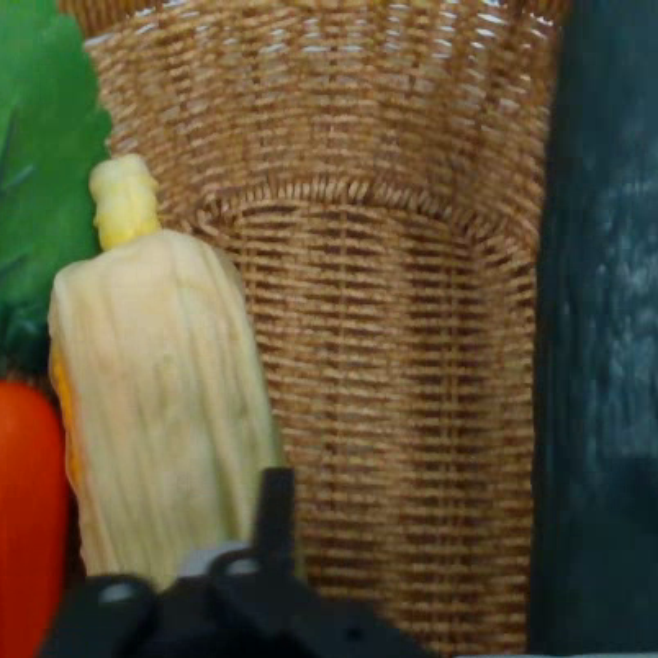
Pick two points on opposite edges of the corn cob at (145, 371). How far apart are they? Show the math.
Physical size ≈ 5.0 cm
Edge pixels: (56, 387), (256, 352)
Size in pixels = √((256 − 56)² + (387 − 352)²) = 203 px
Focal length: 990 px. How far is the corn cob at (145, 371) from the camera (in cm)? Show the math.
Depth = focal length × physical size / size in pixels = 990 × 5.0 / 203 = 24.4 cm
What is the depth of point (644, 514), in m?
0.179
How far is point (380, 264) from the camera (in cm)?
29.9
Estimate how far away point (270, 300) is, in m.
0.296
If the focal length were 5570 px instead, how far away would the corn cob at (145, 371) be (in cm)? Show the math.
Depth = focal length × physical size / size in pixels = 5570 × 5.0 / 203 = 137.2 cm
